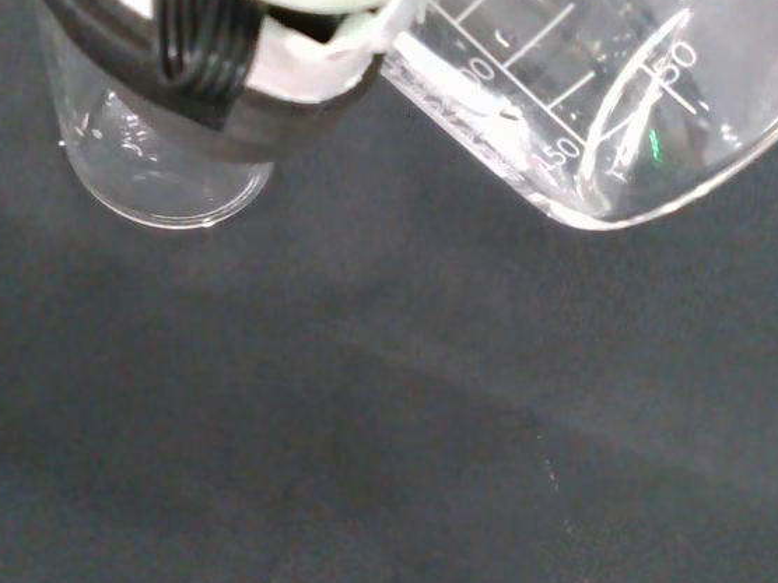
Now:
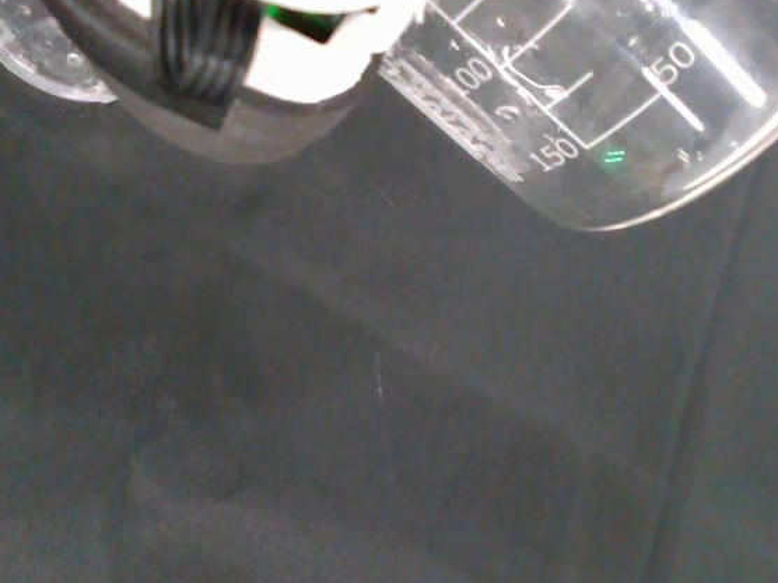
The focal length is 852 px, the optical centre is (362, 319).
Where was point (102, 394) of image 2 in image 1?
[233, 512]
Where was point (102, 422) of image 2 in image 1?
[236, 542]
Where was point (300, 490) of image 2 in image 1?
out of view
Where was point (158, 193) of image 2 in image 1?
[268, 301]
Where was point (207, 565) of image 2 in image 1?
out of view
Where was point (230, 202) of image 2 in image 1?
[343, 298]
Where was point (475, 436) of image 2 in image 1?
[690, 523]
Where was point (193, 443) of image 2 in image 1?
[338, 557]
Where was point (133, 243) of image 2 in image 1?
[248, 353]
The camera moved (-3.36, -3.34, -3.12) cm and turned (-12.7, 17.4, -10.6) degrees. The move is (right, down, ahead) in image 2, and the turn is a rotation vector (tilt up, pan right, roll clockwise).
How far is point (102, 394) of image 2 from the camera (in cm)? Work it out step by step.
Match in image 1: (233, 512)
Lens distortion: small
Corrected for the turn = (233, 512) rotated by (12.7, -17.4, 10.6) degrees = (-66, 275)
Disparity in x = -66 − 102 = -168 px
Pixels from centre = -66 − 362 = -428 px
Depth = (focal length × move right − pixels from centre × move ahead) ÷ disparity = (852 × (-3.36) − (-428) × (-3.12)) ÷ (-168) = (-2862.72 − 1335.36) ÷ (-168) = -4198.08 ÷ (-168) = 25.0 cm
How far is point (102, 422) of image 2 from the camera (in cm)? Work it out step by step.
Match in image 1: (236, 542)
Lens distortion: small
Corrected for the turn = (236, 542) rotated by (12.7, -17.4, 10.6) degrees = (-66, 307)
Disparity in x = -66 − 102 = -168 px
Pixels from centre = -66 − 362 = -428 px
Depth = (focal length × move right − pixels from centre × move ahead) ÷ disparity = (852 × (-3.36) − (-428) × (-3.12)) ÷ (-168) = (-2862.72 − 1335.36) ÷ (-168) = -4198.08 ÷ (-168) = 25.0 cm
